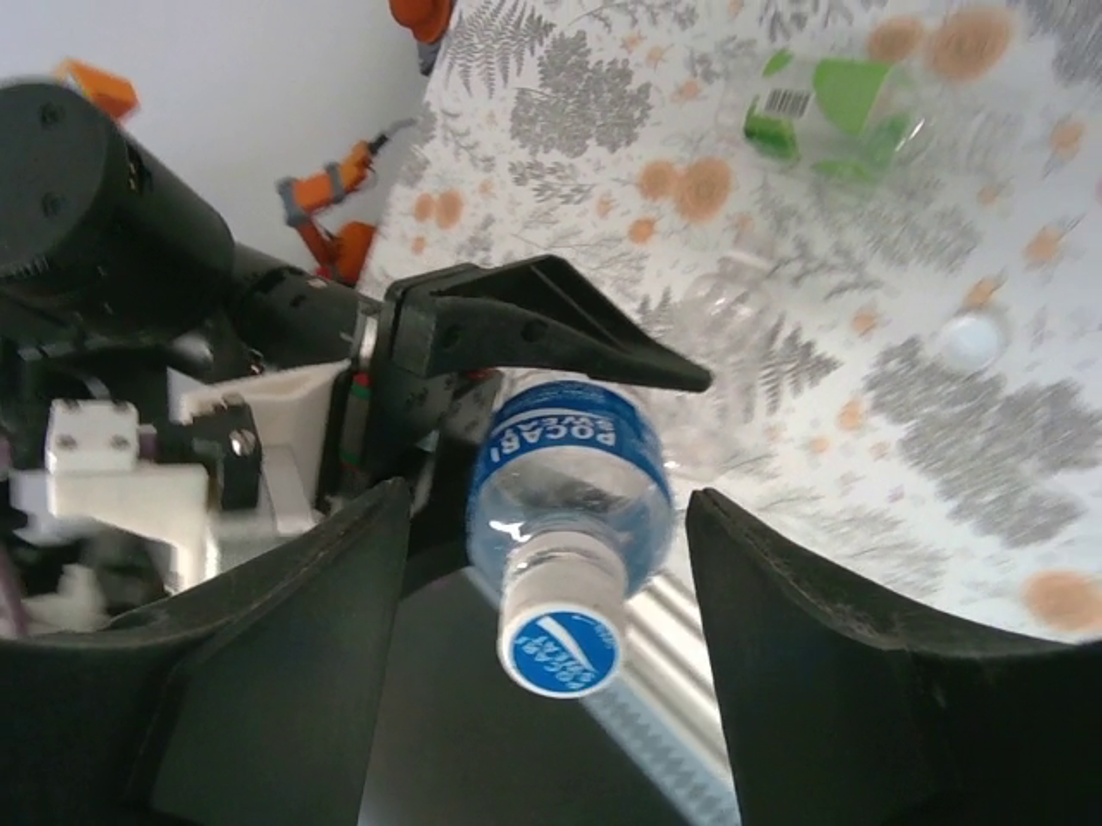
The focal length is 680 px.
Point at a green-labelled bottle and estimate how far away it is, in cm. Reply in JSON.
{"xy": [827, 112], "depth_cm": 37.4}
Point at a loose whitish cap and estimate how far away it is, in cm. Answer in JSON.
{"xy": [968, 341], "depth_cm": 37.6}
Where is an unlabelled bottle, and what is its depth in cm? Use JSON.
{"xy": [724, 317], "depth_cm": 47.5}
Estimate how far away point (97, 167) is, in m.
0.170
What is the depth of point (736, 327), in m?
0.468
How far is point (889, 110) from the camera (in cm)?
36.9
